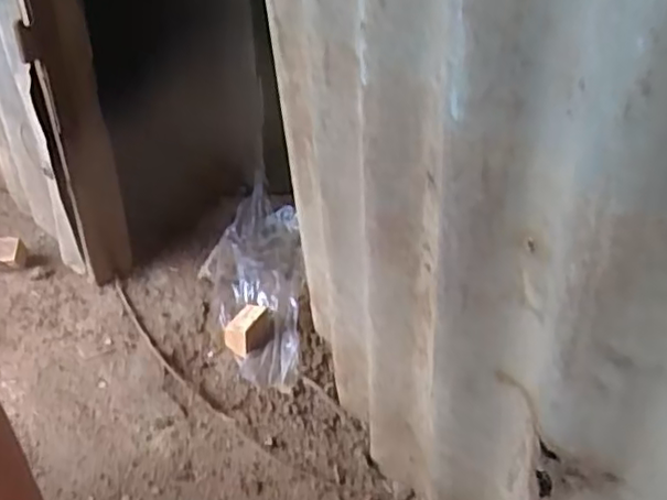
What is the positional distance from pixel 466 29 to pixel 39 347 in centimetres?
56.5

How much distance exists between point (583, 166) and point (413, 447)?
33.3 centimetres

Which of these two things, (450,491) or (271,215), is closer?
(450,491)

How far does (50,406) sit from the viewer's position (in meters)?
0.636

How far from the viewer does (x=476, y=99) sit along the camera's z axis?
0.312 meters

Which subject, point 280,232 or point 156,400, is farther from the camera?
point 280,232

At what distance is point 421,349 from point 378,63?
194 mm

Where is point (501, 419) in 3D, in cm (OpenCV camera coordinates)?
(10.0, 10.2, 43.6)

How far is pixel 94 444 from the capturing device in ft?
1.977

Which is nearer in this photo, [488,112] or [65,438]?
[488,112]

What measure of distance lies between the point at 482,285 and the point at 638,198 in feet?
0.362

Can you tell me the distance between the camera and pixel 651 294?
0.293m

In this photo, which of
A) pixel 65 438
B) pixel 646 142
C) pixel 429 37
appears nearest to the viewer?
pixel 646 142

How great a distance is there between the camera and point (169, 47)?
0.837 metres

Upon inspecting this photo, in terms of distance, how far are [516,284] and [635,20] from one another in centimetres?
14.8

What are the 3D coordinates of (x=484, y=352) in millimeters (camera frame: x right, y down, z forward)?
(83, 58, 405)

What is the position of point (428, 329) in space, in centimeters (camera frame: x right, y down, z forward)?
(6.0, 5.2, 46.5)

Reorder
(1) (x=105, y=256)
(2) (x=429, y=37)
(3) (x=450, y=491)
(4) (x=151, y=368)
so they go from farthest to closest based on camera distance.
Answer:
(1) (x=105, y=256), (4) (x=151, y=368), (3) (x=450, y=491), (2) (x=429, y=37)

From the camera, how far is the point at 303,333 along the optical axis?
0.709 m

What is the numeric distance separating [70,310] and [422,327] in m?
0.430

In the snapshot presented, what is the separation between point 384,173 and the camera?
0.414 m

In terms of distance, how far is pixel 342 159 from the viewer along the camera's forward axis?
0.471 m

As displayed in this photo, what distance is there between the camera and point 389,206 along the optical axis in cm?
42.3
